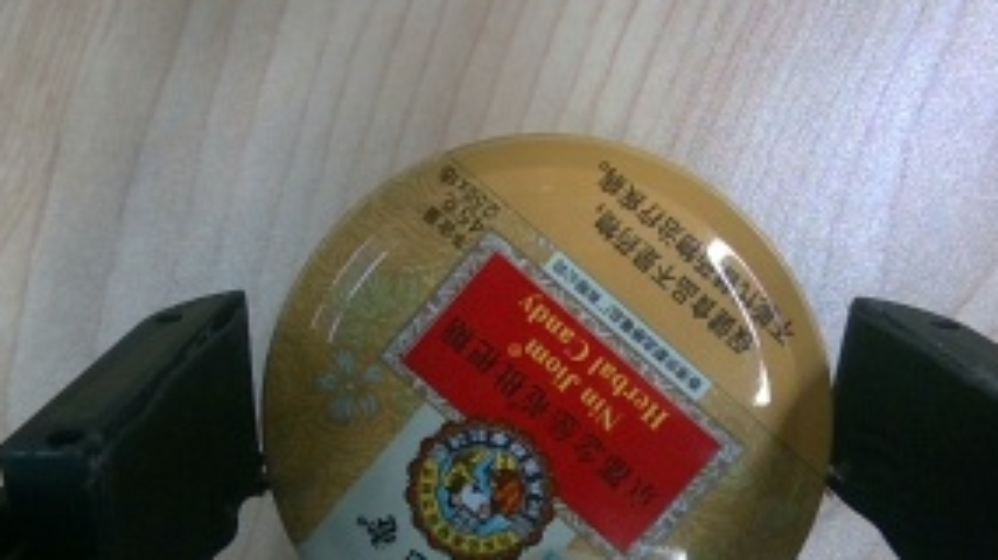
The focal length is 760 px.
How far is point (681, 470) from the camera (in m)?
0.081
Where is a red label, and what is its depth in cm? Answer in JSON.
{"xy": [506, 355], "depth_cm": 8.2}
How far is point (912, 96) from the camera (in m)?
0.111
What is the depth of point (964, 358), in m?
0.074
